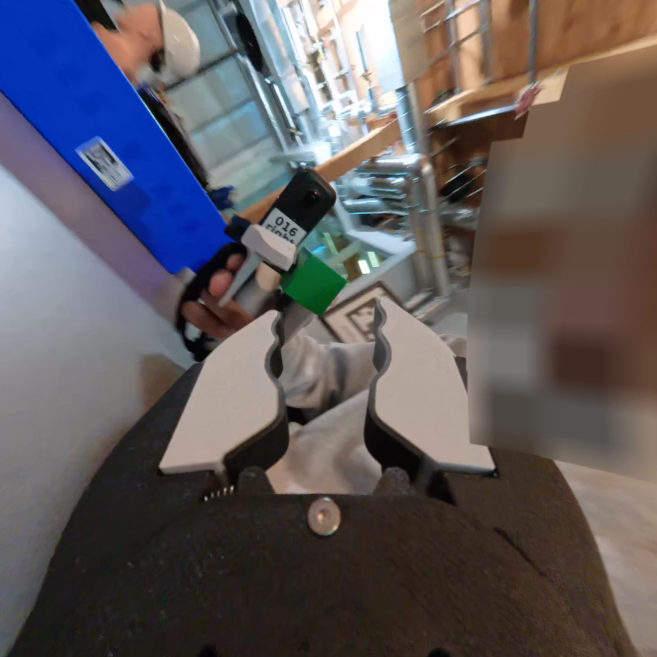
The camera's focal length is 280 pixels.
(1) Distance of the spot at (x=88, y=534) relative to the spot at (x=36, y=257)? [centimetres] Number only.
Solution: 19.0
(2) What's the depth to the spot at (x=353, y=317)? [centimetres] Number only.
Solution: 99.5
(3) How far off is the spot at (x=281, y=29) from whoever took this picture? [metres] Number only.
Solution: 3.653
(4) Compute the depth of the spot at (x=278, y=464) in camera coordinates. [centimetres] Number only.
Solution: 31.0
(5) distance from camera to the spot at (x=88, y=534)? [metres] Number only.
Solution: 0.051
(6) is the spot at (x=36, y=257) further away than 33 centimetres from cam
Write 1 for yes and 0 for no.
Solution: 0
